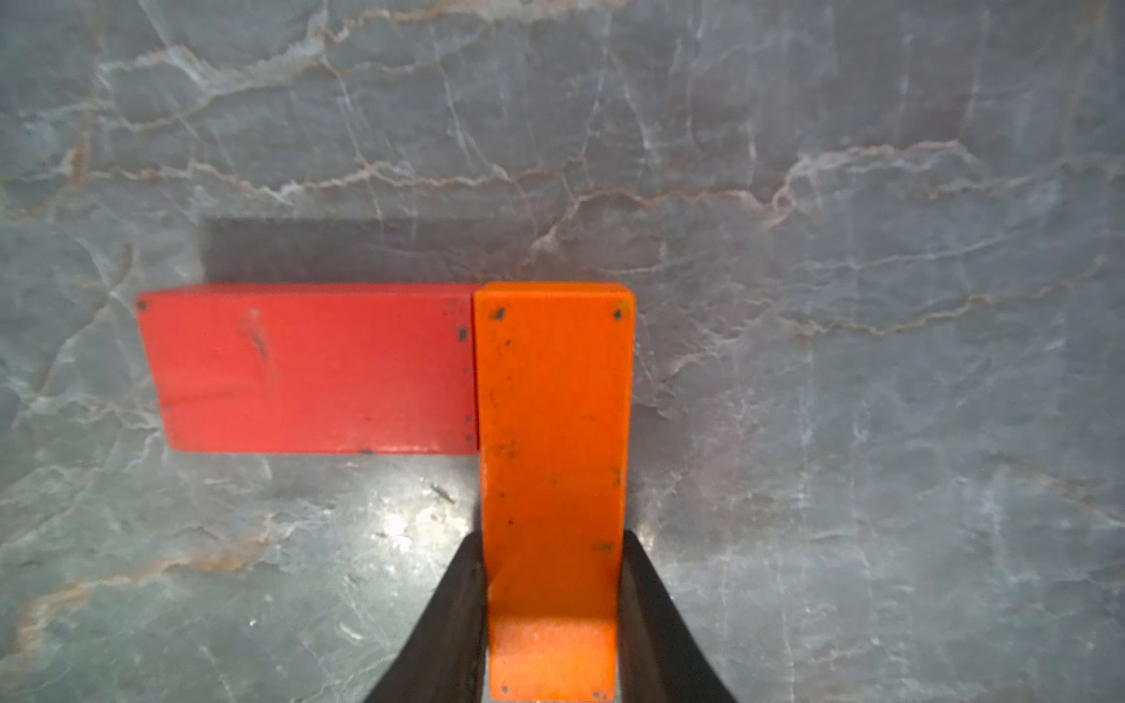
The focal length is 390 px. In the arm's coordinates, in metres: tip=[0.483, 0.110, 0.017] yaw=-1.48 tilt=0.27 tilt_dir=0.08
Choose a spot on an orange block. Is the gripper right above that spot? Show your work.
Orange block: at (550, 426)
Going straight down, the gripper lands at: (555, 564)
Error right in the picture: about -0.001 m
Error up in the picture: about 0.039 m
Picture right, in the arm's axes = (cos(yaw), sin(yaw)) = (cos(-1.48), sin(-1.48)) = (0.091, -0.996)
Picture up, in the arm's axes = (-sin(yaw), cos(yaw)) = (0.996, 0.091)
Move = error right * picture right + error up * picture up = -0.001 * (0.091, -0.996) + 0.039 * (0.996, 0.091) = (0.039, 0.005) m
New position = tip + move = (0.483, 0.110) + (0.039, 0.005) = (0.522, 0.115) m
Distance to move = sqrt(0.039^2 + 0.005^2) = 0.039 m
Lined up (within 0.02 m)? 0.039 >= 0.02, so no
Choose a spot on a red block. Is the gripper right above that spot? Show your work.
Red block: at (304, 371)
Going straight down, the gripper lands at: (555, 564)
Error right in the picture: about -0.047 m
Error up in the picture: about 0.048 m
Picture right, in the arm's axes = (cos(yaw), sin(yaw)) = (cos(-1.48), sin(-1.48)) = (0.091, -0.996)
Picture up, in the arm's axes = (-sin(yaw), cos(yaw)) = (0.996, 0.091)
Move = error right * picture right + error up * picture up = -0.047 * (0.091, -0.996) + 0.048 * (0.996, 0.091) = (0.044, 0.051) m
New position = tip + move = (0.483, 0.110) + (0.044, 0.051) = (0.527, 0.161) m
Distance to move = sqrt(0.044^2 + 0.051^2) = 0.067 m
Lined up (within 0.02 m)? 0.067 >= 0.02, so no
